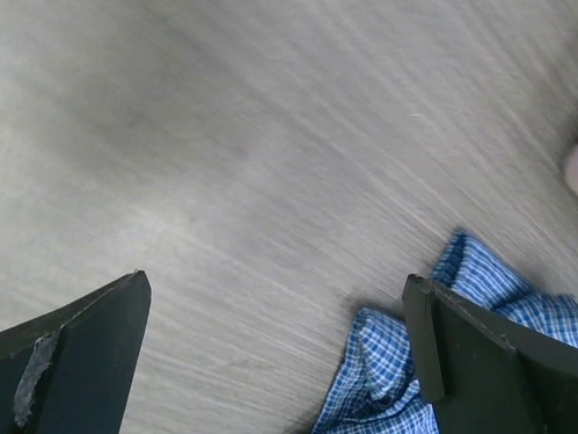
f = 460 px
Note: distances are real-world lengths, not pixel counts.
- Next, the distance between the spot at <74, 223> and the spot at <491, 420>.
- 196 millimetres
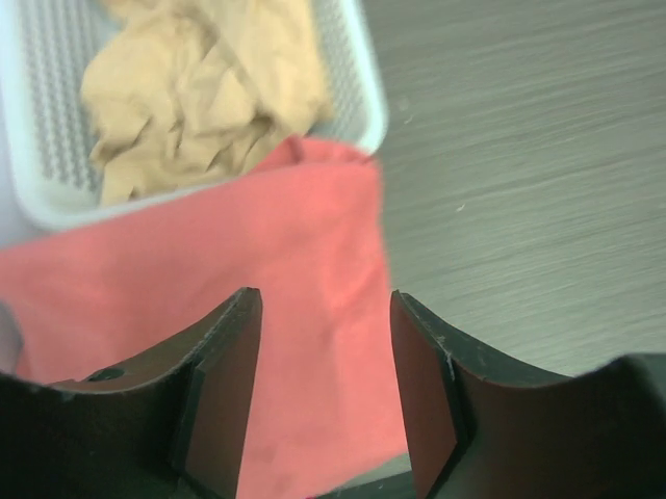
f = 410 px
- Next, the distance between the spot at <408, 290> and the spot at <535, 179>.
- 169 millimetres
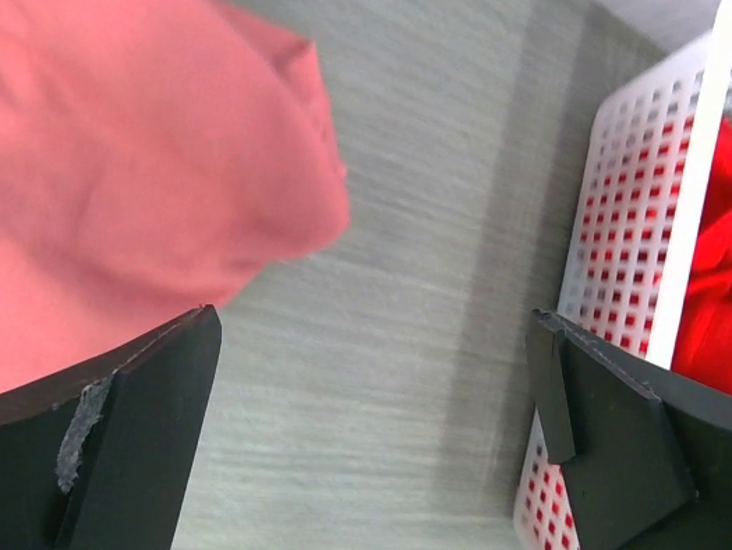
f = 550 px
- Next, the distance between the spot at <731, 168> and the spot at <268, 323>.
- 234 millimetres
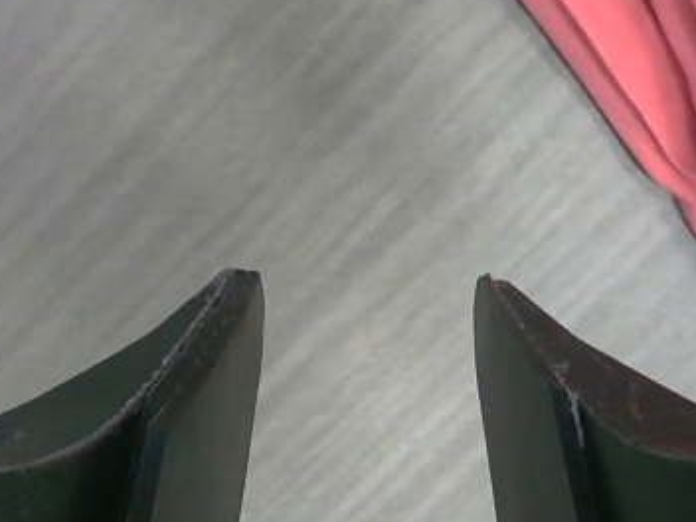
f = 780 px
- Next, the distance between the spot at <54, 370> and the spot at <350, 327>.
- 99 millimetres
